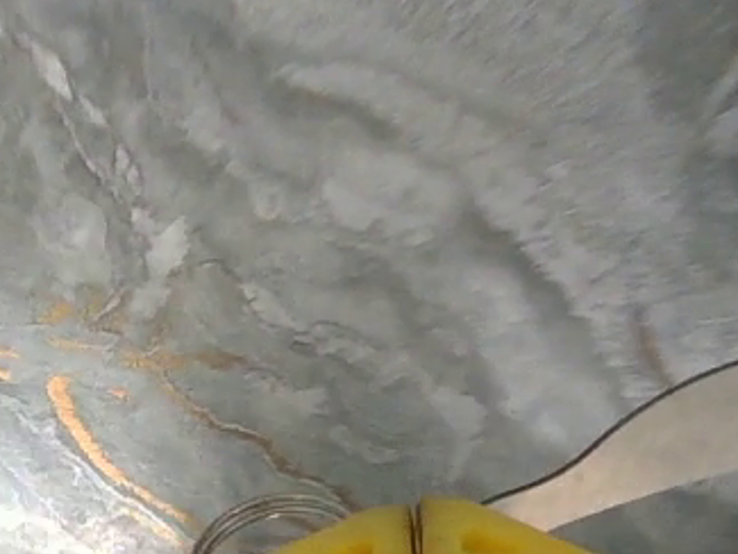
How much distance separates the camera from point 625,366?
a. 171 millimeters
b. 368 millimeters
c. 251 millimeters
a.
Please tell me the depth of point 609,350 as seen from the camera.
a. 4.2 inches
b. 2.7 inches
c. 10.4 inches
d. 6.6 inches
d.
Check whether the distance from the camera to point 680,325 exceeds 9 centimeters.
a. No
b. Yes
b.
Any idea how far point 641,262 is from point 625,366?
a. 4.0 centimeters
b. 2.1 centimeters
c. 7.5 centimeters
b.
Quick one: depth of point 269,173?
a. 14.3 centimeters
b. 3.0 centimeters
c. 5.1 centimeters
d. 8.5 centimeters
a.
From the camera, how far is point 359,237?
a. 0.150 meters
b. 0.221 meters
a.
